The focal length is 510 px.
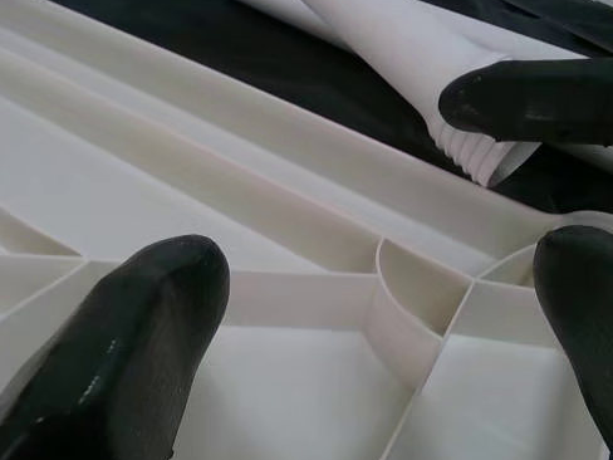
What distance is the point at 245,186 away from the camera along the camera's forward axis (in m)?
0.206

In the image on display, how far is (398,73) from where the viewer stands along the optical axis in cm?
22.4

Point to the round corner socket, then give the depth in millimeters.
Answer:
(432, 278), 173 millimeters

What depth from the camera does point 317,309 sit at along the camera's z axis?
0.563 ft

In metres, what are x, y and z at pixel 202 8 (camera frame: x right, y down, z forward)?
(-0.078, -0.168, 0.386)

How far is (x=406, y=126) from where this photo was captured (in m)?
0.283

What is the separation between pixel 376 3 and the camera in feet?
0.755

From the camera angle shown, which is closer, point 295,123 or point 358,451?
point 358,451

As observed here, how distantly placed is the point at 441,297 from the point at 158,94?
0.563 ft

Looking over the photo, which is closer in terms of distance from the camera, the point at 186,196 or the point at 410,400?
the point at 410,400

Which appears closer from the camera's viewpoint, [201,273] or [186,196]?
[201,273]

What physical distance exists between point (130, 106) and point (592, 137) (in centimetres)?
20.1

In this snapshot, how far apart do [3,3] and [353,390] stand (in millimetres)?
284

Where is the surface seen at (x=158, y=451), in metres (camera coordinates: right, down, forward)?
(-0.021, 0.031, 0.074)

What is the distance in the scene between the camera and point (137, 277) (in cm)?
7.4

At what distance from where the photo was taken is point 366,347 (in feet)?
0.557

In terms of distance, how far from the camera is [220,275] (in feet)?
0.327

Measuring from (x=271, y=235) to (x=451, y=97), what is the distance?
0.088 meters
